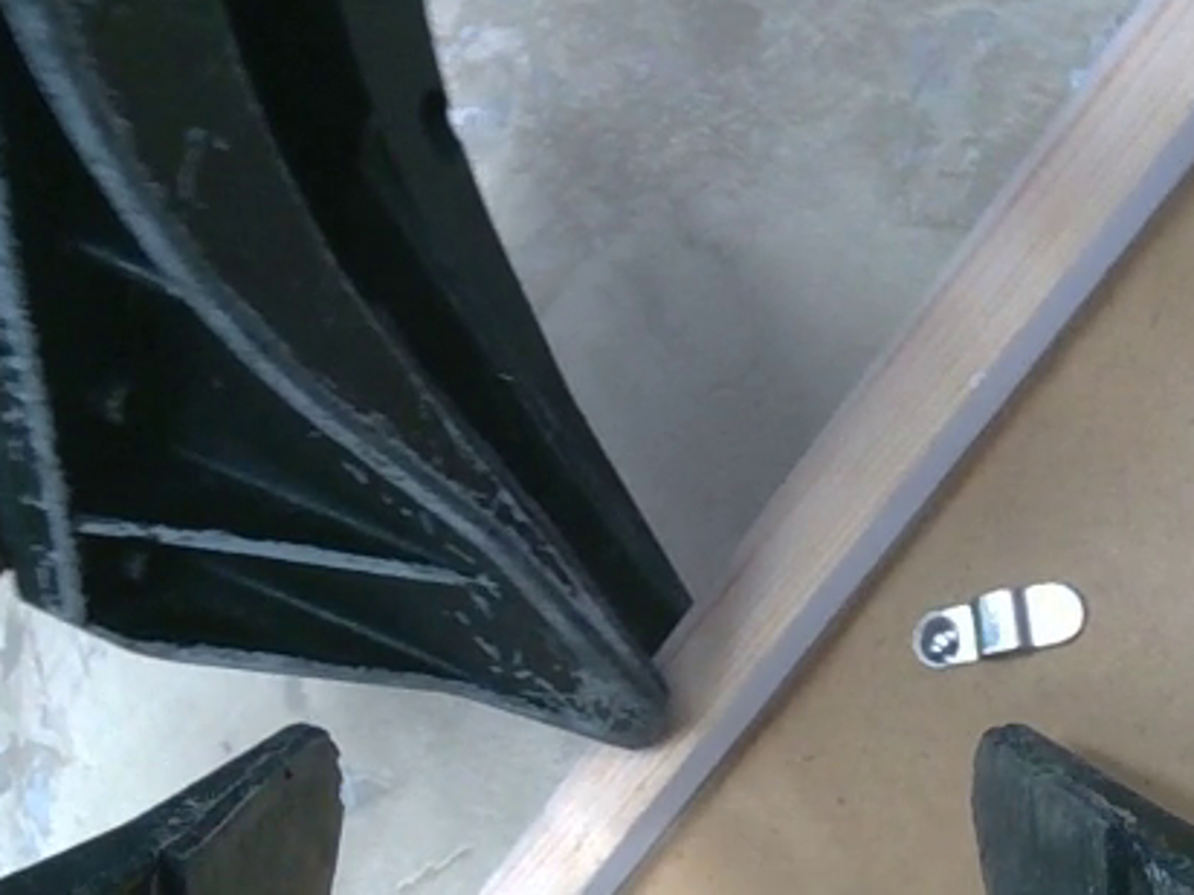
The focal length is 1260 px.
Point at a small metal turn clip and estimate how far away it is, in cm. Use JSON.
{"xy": [1018, 621], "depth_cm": 15.7}
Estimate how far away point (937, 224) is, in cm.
18.2
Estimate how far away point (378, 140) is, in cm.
14.0
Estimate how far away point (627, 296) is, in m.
0.220
